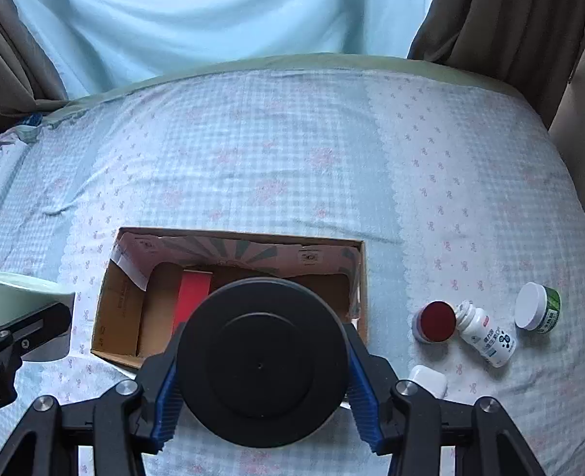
What is the depth value of point column 33, row 365?
(A) 116.7cm
(B) 52.5cm
(C) 78.3cm
(D) 35.2cm
D
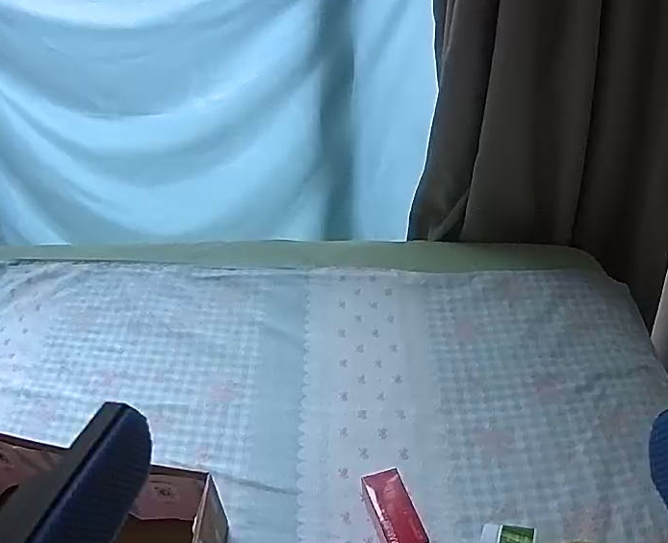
What is the depth value of point column 543, row 270?
(A) 94.5cm
(B) 161.9cm
(C) 55.2cm
A
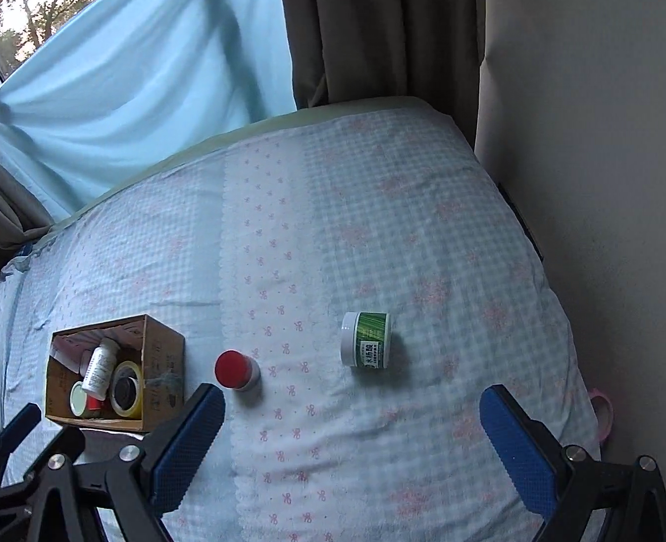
What is the depth value of point column 579, row 275?
(A) 45.1cm
(B) 11.9cm
(C) 23.1cm
(D) 87.8cm
A
